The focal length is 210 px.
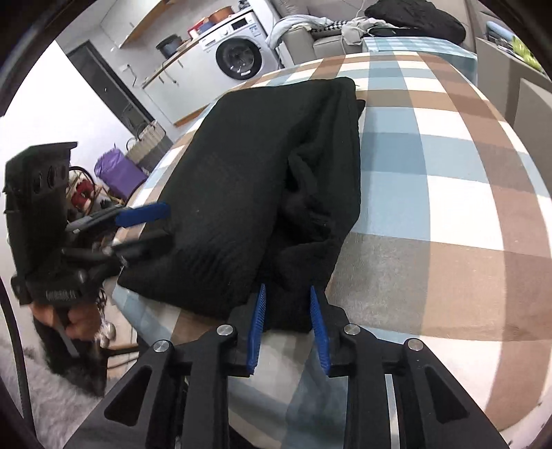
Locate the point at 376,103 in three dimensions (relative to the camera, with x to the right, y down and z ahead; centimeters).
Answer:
(12.6, -18.7, 22.9)

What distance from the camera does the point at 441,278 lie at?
0.114 metres

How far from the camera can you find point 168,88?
194.8 cm

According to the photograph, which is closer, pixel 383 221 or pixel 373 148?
pixel 383 221

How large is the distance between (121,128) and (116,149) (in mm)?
465

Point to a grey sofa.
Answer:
(304,38)

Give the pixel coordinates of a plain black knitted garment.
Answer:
[248, 180]

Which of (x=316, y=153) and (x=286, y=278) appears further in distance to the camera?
(x=316, y=153)

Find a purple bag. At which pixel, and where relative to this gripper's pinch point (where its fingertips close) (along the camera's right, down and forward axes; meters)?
[117, 169], offset (-1.282, -0.563, 1.040)

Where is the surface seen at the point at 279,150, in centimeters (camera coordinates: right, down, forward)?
(-0.5, -7.6, 17.2)

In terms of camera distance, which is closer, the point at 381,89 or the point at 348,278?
the point at 348,278

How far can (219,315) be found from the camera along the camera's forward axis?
5.97 inches

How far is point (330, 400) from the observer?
4.12 inches

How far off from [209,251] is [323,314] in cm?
9.1

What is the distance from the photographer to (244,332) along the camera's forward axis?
0.082 m

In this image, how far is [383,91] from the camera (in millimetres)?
242

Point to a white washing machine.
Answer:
(238, 52)

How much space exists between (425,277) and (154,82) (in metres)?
3.319

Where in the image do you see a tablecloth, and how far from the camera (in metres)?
(449, 193), 0.136 metres

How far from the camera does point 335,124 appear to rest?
19.6 cm

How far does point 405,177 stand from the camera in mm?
160

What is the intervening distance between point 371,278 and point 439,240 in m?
0.061
